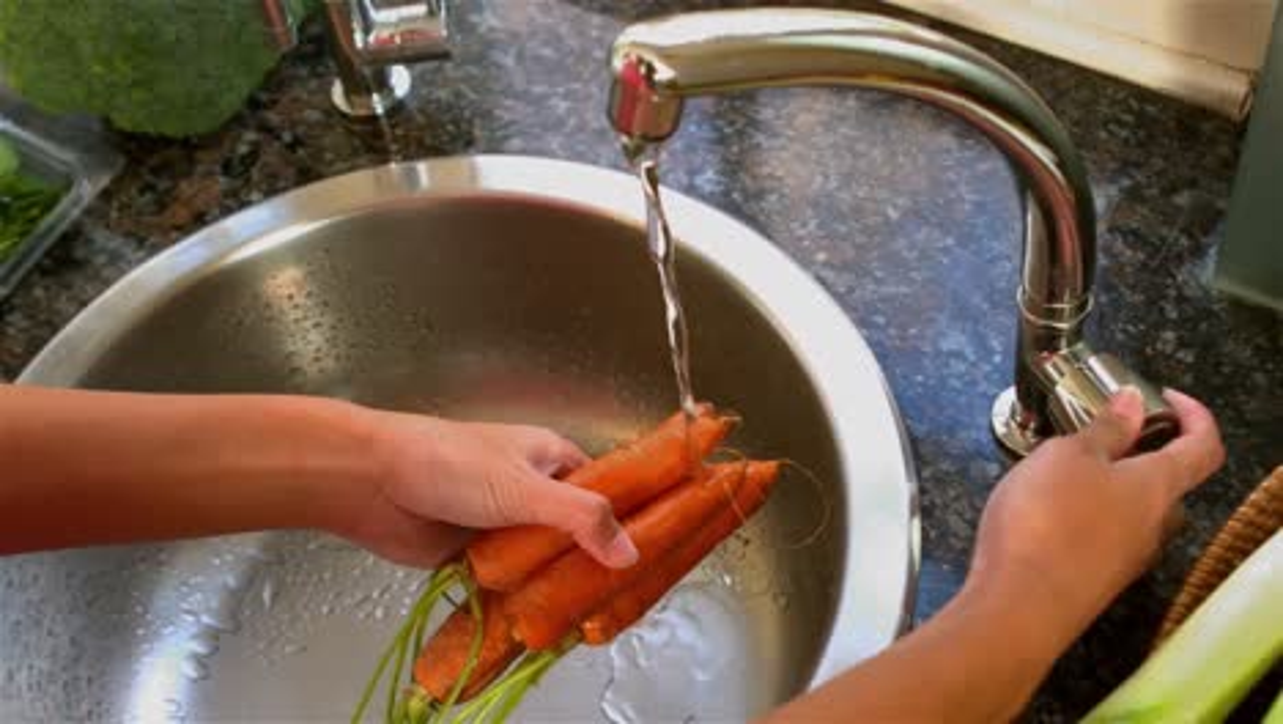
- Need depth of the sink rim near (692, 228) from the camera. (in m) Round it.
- Around 1.17 m.
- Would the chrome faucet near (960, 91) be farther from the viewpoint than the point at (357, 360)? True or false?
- false
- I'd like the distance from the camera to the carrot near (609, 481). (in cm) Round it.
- 108 cm or so.
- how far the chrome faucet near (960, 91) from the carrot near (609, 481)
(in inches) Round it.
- Straight line: 11 in.
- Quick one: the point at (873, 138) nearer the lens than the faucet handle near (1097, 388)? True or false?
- false
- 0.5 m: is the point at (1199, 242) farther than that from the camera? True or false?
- true
